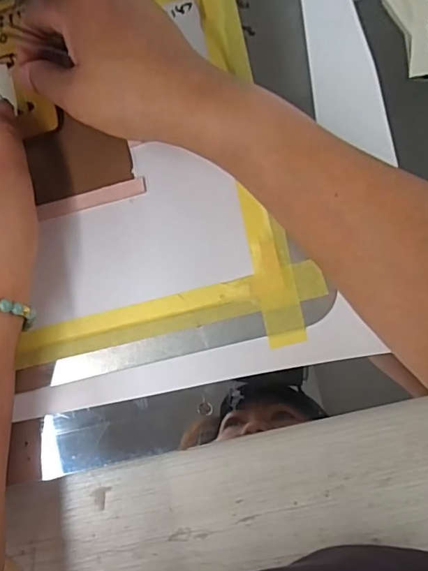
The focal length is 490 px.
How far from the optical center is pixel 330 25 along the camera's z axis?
34.4cm

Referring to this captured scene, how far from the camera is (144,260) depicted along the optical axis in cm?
33.2

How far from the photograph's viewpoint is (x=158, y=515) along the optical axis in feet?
1.041

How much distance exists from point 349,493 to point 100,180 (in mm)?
266

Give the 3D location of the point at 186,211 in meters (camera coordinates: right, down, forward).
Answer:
(-0.019, -0.046, 0.333)

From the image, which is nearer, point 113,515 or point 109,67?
point 109,67

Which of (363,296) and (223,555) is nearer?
(363,296)

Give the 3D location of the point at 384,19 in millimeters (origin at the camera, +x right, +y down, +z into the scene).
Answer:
(104, -162, 343)

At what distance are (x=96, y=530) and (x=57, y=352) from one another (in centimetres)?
12.9

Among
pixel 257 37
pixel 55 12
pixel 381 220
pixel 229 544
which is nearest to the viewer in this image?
pixel 381 220

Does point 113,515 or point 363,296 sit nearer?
point 363,296

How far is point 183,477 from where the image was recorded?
12.57 inches

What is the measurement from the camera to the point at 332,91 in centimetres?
33.8

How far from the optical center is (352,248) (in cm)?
26.2

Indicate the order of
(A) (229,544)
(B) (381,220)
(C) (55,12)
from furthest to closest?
1. (A) (229,544)
2. (C) (55,12)
3. (B) (381,220)

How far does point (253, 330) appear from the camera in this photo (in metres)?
0.314

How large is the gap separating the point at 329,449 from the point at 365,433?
0.083 ft

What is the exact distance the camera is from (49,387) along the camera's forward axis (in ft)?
1.045

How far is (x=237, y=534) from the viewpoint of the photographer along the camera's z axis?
12.28 inches

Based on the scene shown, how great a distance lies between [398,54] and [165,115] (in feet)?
0.536

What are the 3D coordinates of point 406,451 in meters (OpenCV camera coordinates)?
(0.125, 0.110, 0.315)

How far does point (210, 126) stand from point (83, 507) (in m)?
0.258

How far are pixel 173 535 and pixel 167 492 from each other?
1.18 inches
